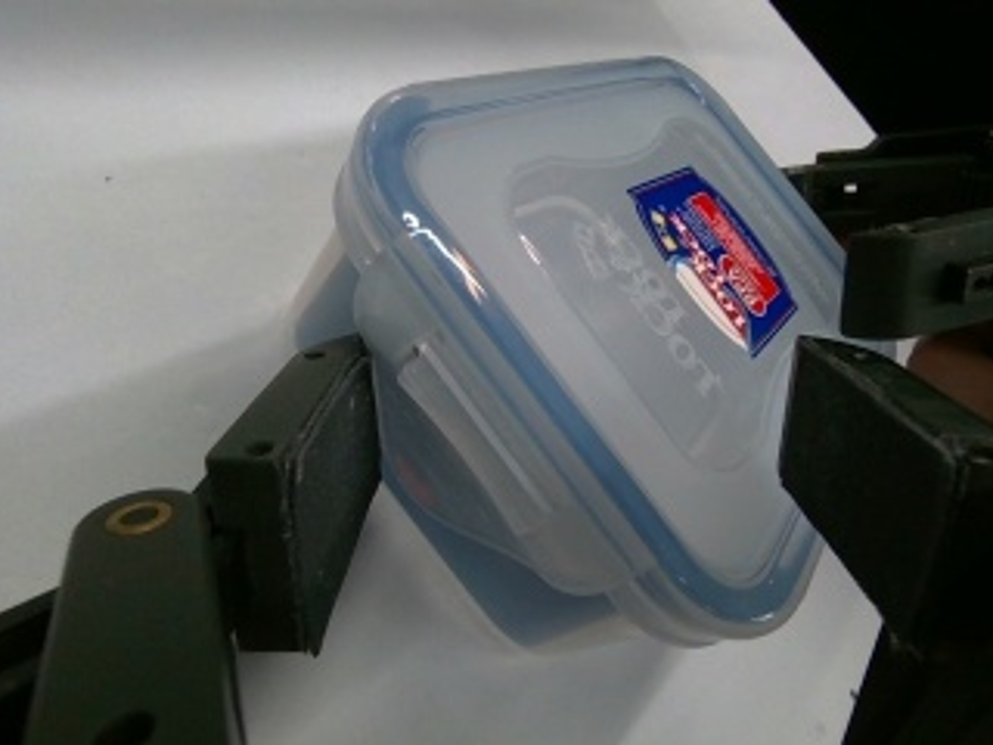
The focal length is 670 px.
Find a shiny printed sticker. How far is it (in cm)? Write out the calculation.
Position in the image: (712, 259)
Opposite edges: (658, 182), (777, 330)
Apparent size = sqrt((777 - 658)**2 + (330 - 182)**2) = 190 px
Actual size ~ 3.7 cm
Depth = focal length * actual size / apparent size = 670 * 3.7 / 190 = 13.0 cm
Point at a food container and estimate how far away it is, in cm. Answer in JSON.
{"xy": [588, 339], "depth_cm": 10.2}
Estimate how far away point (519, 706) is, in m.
0.121
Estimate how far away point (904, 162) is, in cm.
19.9
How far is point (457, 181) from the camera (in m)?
0.102
